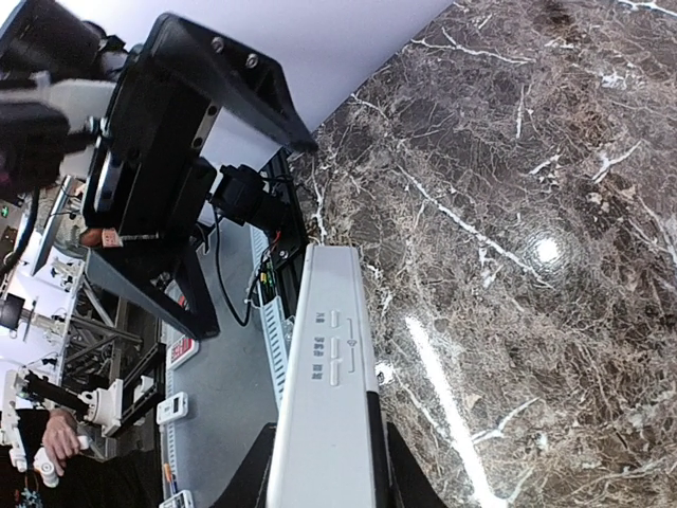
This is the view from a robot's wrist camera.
point (136, 347) or point (293, 185) nearer to camera
(A) point (293, 185)
(B) point (136, 347)
(A) point (293, 185)

distance camera point (305, 314)
(A) 4.8 in
(B) 1.3 in
(C) 2.5 in
(A) 4.8 in

How far off is point (519, 143) from whoever took this picture?
(A) 24.0 in
(B) 14.2 in
(C) 68.1 in
(D) 40.4 in
(B) 14.2 in

Looking at this photo, is point (17, 341) or point (310, 128) farther from where the picture was taken?
(A) point (310, 128)
(B) point (17, 341)
(B) point (17, 341)

Tell me the distance from the camera to point (120, 418).
(A) 19.6 in
(B) 32.6 in
(C) 54.3 in
(B) 32.6 in

Can you estimate how far point (305, 314) is from point (136, 347)?
(A) 301.3 in
(B) 147.7 in
(C) 72.4 in
(B) 147.7 in

